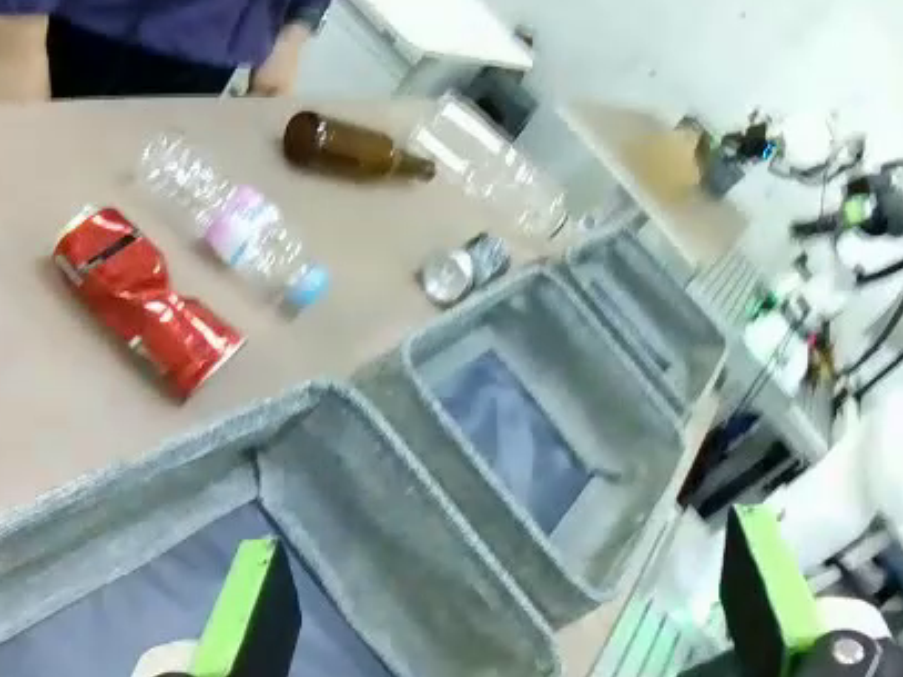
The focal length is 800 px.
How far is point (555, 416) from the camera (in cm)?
73.4
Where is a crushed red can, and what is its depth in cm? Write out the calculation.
Position in the image: (116, 269)
Endpoints: (111, 328), (168, 272)
Apparent span = √((168 - 111)² + (328 - 272)²) = 80 px
Actual span ≈ 4.8 cm
Depth = focal length × actual span / apparent span = 800 × 4.8 / 80 = 48.0 cm
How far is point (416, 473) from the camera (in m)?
0.44
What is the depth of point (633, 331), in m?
1.02
